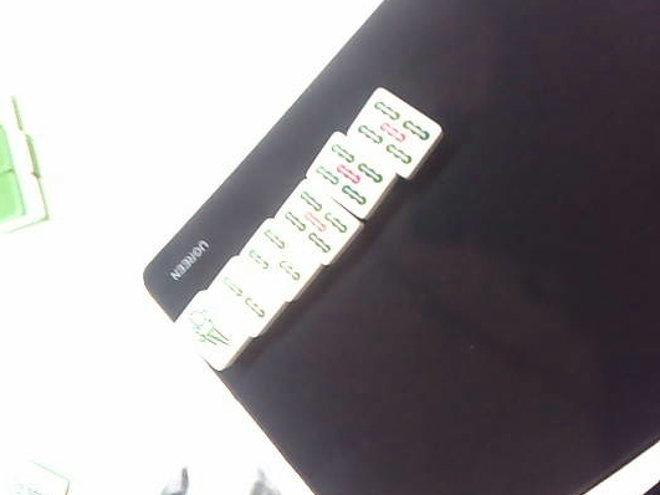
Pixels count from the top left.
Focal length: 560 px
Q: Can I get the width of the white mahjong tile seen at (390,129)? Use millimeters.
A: approx. 47 mm
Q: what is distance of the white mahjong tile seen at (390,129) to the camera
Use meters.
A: approx. 0.321 m
